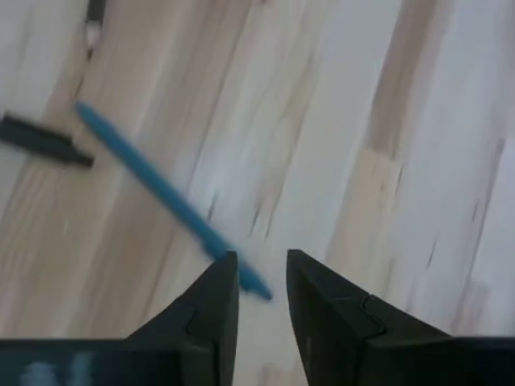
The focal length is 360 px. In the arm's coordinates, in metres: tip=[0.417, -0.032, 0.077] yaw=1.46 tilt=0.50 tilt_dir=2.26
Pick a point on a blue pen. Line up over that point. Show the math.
Blue pen: pixel (216, 247)
Where the gripper would land: (191, 233)
Error right in the image ≈ 0.014 m
Error up in the image ≈ -0.009 m
Image right, in the arm's axes = (cos(yaw), sin(yaw)) = (cos(1.46), sin(1.46)) = (0.111, 0.994)
Image up, in the arm's axes = (-sin(yaw), cos(yaw)) = (-0.994, 0.111)
Move = error right × image right + error up × image up = 0.014 × (0.111, 0.994) + (-0.009) × (-0.994, 0.111) = (0.010, 0.013) m
Goal = tip + move = (0.417, -0.032) + (0.010, 0.013) = (0.427, -0.019) m
Length of the move = √(0.010² + 0.013²) = 0.016 m
Already lined up (within 0.02 m)? 0.016 < 0.02, so yes
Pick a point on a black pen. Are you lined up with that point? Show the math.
Black pen: pixel (11, 131)
Where the gripper would land: (191, 233)
Error right in the image ≈ -0.083 m
Error up in the image ≈ 0.048 m
Image right, in the arm's axes = (cos(yaw), sin(yaw)) = (cos(1.46), sin(1.46)) = (0.111, 0.994)
Image up, in the arm's axes = (-sin(yaw), cos(yaw)) = (-0.994, 0.111)
Move = error right × image right + error up × image up = -0.083 × (0.111, 0.994) + 0.048 × (-0.994, 0.111) = (-0.057, -0.077) m
Goal = tip + move = (0.417, -0.032) + (-0.057, -0.077) = (0.360, -0.109) m
Length of the move = √((-0.057)² + (-0.077)²) = 0.096 m
Lined up (within 0.02 m)? 0.096 ≥ 0.02, so no
